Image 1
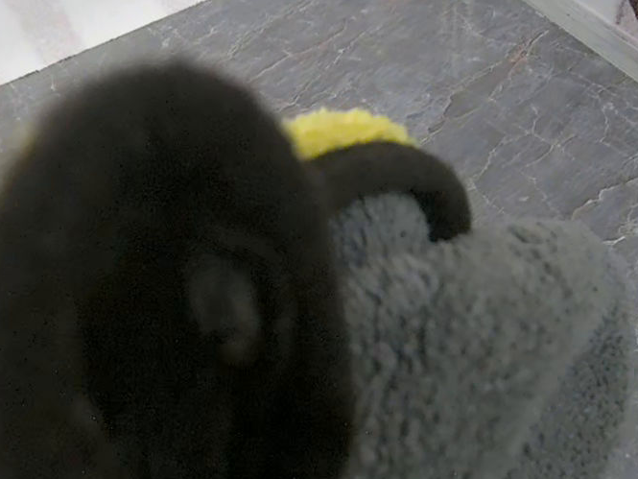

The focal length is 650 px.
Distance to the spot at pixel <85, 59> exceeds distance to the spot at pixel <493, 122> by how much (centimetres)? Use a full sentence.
The depth of the spot at pixel <85, 59> exceeds that of the spot at pixel <493, 122> by 10.1 cm.
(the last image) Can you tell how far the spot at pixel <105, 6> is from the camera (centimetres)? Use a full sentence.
From where the picture was taken, the spot at pixel <105, 6> is about 43.4 cm away.
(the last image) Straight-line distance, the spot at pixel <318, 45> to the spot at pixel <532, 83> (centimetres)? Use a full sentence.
The distance separating the spot at pixel <318, 45> and the spot at pixel <532, 83> is roughly 12.7 cm.
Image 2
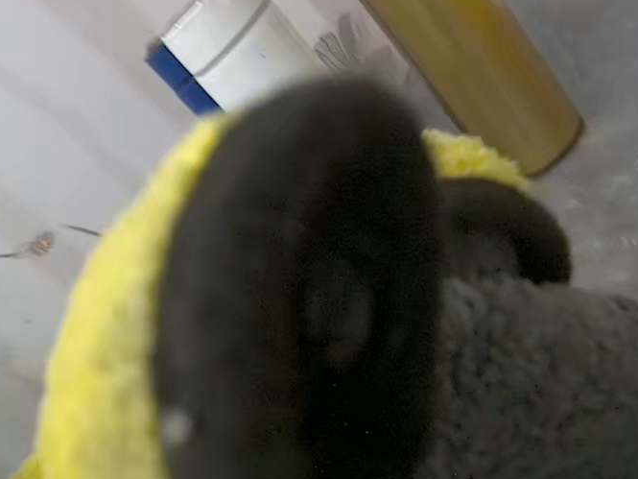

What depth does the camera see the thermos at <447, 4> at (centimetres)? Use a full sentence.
The depth of the thermos at <447, 4> is 37.8 cm.
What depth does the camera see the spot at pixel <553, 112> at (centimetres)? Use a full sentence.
The range from the camera to the spot at pixel <553, 112> is 41.5 cm.
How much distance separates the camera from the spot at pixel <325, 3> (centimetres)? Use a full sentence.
The camera sees the spot at pixel <325, 3> at a depth of 69.7 cm.
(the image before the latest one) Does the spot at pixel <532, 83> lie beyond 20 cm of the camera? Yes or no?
Yes.
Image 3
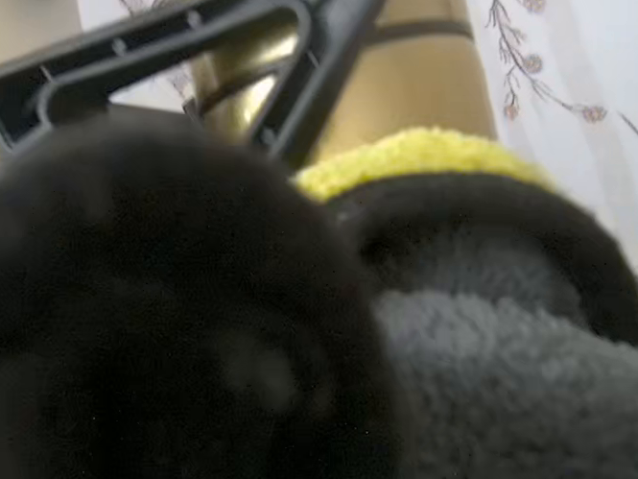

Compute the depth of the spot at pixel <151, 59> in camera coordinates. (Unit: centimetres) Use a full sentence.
Measured from the camera, the spot at pixel <151, 59> is 12.1 cm away.
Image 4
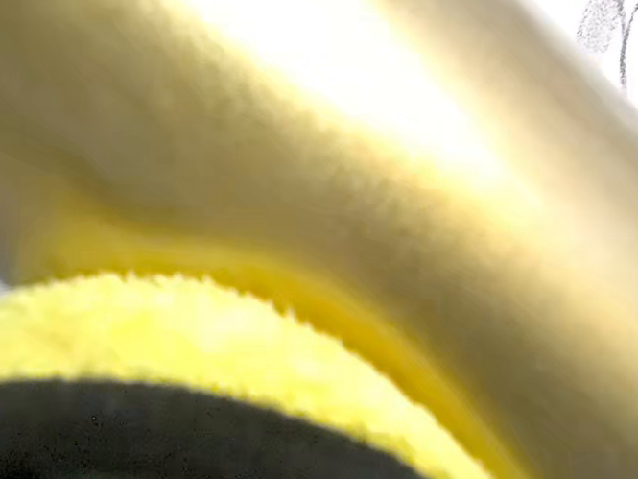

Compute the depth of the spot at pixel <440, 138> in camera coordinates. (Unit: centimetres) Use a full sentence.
The spot at pixel <440, 138> has a depth from the camera of 7.6 cm.
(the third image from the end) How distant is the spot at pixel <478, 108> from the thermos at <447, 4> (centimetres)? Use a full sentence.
The distance of the thermos at <447, 4> from the spot at pixel <478, 108> is about 6.4 cm.
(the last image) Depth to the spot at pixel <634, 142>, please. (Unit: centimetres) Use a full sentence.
The spot at pixel <634, 142> sits 9.1 cm from the camera.
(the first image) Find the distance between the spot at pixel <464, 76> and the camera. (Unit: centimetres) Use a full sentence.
The z-distance from the camera to the spot at pixel <464, 76> is 36.3 cm.
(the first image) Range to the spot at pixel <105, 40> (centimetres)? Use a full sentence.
The range from the camera to the spot at pixel <105, 40> is 44.6 cm.
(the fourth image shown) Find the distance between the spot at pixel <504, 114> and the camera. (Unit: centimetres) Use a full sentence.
The distance from the camera to the spot at pixel <504, 114> is 8.0 cm.
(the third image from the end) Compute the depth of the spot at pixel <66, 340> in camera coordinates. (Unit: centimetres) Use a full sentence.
The depth of the spot at pixel <66, 340> is 5.9 cm.
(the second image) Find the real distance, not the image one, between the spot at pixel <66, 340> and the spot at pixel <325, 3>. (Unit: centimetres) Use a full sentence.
The real-world distance between the spot at pixel <66, 340> and the spot at pixel <325, 3> is approximately 68.1 cm.
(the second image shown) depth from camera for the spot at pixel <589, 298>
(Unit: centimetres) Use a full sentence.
The estimated depth of the spot at pixel <589, 298> from the camera is 7.9 cm.
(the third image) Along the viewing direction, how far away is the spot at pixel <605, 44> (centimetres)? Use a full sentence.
From where the picture was taken, the spot at pixel <605, 44> is about 68.9 cm away.
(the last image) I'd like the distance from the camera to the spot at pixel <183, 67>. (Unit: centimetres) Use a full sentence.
Seen from the camera, the spot at pixel <183, 67> lies at a depth of 7.0 cm.
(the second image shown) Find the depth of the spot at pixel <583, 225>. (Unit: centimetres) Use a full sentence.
The distance from the camera to the spot at pixel <583, 225> comes out to 38.1 cm.
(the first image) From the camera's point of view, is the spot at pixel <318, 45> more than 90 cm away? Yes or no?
No.
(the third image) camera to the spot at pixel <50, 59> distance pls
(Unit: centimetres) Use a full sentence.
The distance from the camera to the spot at pixel <50, 59> comes out to 12.0 cm.
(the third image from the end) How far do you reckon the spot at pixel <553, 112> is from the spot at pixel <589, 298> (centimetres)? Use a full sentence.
The spot at pixel <553, 112> and the spot at pixel <589, 298> sit about 36.0 cm from each other.
